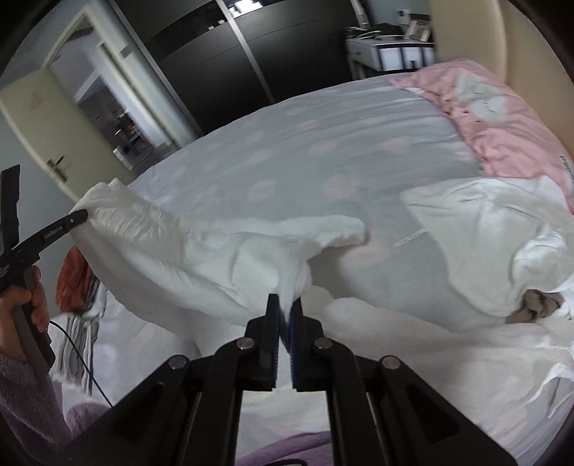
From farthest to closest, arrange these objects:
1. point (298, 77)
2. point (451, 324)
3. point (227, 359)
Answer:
point (298, 77) → point (451, 324) → point (227, 359)

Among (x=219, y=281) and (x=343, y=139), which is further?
(x=343, y=139)

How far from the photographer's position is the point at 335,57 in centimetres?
113.0

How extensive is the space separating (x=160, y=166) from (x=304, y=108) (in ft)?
1.845

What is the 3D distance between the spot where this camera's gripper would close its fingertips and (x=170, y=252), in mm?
114

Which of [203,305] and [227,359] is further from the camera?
[203,305]

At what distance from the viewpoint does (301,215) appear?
382 millimetres

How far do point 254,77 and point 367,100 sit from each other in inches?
46.06

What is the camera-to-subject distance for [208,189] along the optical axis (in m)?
0.511

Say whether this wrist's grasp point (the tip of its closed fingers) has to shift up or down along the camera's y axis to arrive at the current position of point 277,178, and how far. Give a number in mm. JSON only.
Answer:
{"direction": "up", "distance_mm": 165}

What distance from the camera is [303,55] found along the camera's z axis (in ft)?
3.719

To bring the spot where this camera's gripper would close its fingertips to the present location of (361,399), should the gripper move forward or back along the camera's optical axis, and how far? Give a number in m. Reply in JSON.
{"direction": "back", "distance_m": 0.082}

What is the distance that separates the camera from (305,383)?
0.063 m

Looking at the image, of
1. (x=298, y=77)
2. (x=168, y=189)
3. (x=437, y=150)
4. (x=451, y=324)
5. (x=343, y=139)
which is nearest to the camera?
(x=451, y=324)

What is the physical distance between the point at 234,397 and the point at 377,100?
724mm

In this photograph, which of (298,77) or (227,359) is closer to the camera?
(227,359)

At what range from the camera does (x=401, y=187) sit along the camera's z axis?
351 mm

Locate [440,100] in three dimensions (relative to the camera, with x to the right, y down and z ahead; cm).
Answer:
(48.1, -43.1, 45.0)

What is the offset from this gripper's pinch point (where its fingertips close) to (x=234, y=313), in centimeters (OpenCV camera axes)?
(-3.7, 1.6, 2.3)

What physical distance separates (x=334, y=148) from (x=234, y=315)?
0.422 m

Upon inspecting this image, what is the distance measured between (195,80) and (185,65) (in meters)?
0.159

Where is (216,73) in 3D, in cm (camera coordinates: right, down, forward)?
(-49.4, -121.6, 122.8)

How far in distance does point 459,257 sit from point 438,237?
4.8 cm

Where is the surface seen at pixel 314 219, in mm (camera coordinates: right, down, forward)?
(47, -31, 341)

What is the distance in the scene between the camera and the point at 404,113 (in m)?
0.456

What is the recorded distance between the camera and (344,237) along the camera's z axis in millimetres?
308

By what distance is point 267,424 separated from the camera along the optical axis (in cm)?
21.8
